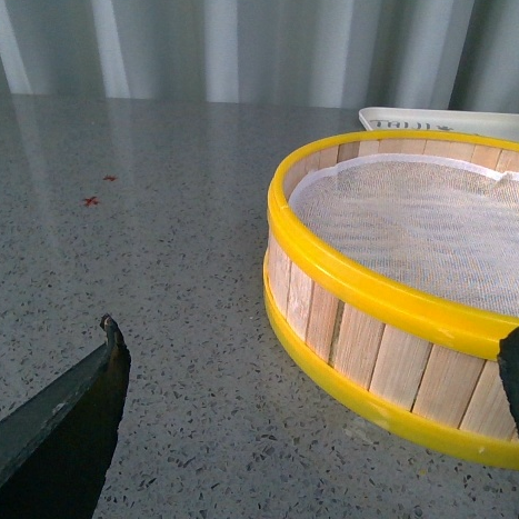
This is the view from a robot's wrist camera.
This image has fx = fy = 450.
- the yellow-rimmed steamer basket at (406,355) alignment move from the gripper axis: right by 4.1 cm, then down by 4.3 cm
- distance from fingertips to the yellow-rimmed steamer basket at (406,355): 7.6 cm
